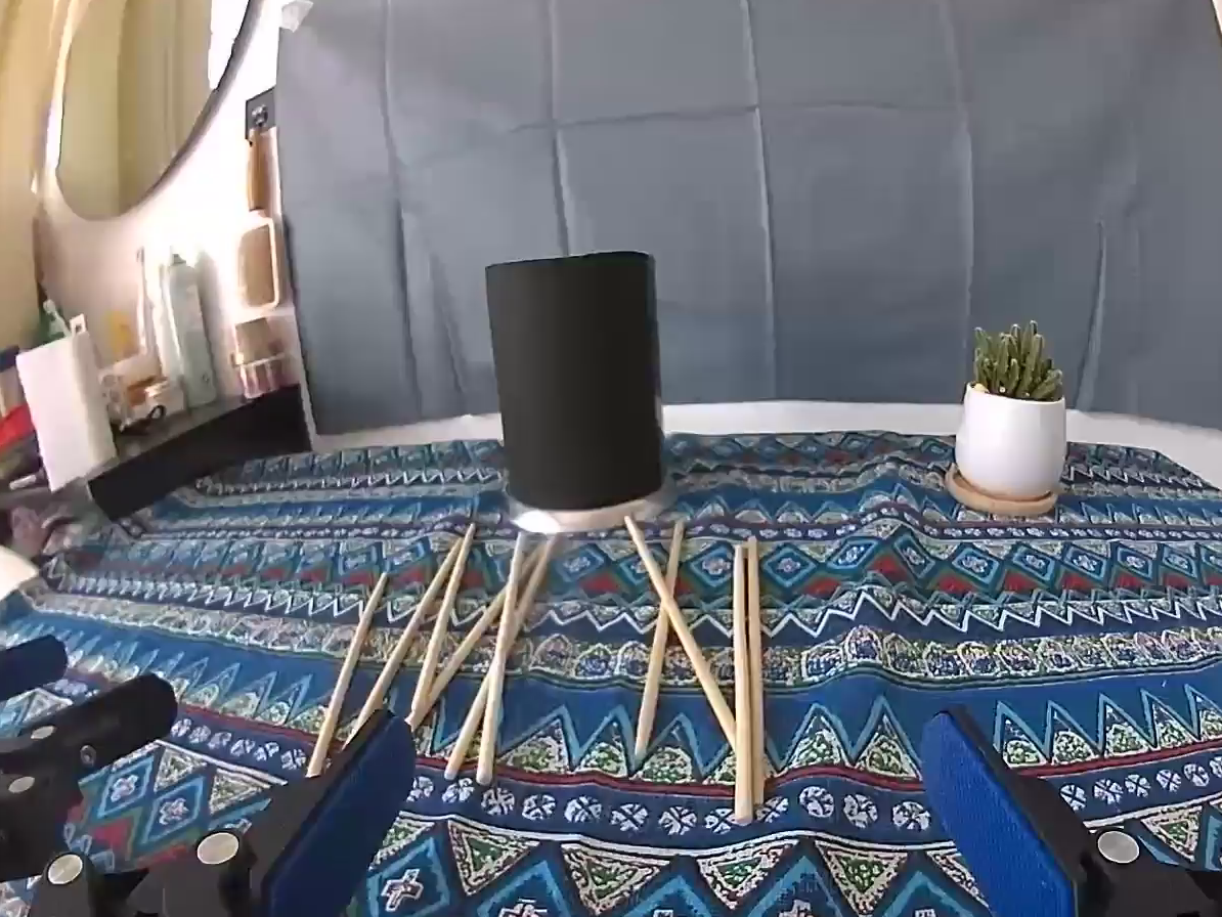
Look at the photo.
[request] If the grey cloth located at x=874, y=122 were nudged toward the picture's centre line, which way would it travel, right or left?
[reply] left
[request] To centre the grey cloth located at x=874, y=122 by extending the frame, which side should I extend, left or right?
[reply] right
